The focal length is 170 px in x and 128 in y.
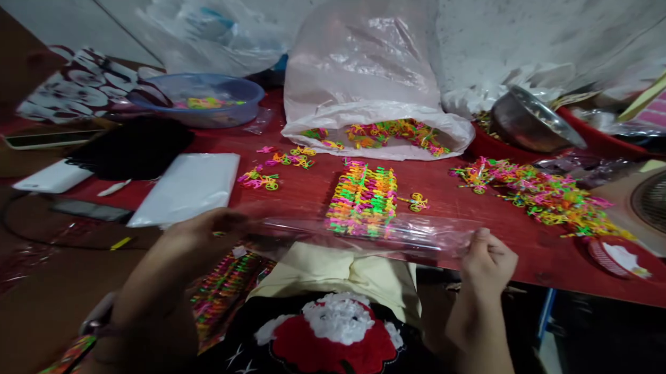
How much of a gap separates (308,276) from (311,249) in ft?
0.24

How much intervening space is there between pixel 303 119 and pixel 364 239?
17.99 inches

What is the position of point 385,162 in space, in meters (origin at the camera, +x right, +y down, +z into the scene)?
(0.191, -0.116, 0.577)

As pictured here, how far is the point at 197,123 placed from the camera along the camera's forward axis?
0.61m

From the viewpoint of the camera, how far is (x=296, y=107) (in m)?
0.61

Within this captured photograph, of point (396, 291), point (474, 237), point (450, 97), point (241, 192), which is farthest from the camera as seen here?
point (450, 97)

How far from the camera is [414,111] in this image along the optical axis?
0.40m

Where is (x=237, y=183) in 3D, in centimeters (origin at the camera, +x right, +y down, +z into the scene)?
(-24.8, -1.1, 48.4)

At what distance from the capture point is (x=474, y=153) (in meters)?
0.57

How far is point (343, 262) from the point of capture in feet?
1.46

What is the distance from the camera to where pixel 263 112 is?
74.5cm

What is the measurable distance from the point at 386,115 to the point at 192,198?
533mm

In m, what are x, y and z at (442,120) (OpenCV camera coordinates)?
(0.326, -0.261, 0.454)

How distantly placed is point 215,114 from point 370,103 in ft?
1.67

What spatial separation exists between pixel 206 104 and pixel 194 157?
404 millimetres

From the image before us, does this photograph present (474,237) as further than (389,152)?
No

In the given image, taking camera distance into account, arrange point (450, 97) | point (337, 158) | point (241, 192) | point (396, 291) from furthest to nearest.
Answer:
1. point (450, 97)
2. point (337, 158)
3. point (241, 192)
4. point (396, 291)

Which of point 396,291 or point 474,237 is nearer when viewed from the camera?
point 474,237

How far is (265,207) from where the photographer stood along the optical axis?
429 millimetres

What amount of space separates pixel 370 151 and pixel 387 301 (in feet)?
1.88

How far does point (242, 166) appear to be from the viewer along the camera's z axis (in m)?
0.54

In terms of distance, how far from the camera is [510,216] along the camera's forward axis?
42.8 centimetres

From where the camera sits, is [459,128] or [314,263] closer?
[314,263]
